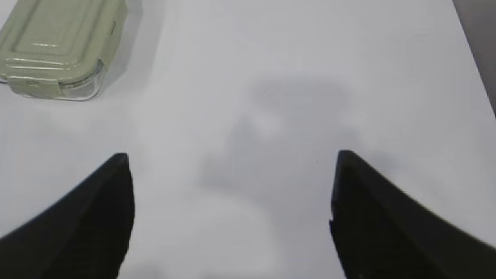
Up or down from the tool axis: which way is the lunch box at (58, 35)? down
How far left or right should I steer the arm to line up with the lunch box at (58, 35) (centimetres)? left 15.8 centimetres
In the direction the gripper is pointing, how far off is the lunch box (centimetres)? 27.6 centimetres
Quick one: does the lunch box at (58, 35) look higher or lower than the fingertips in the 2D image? higher
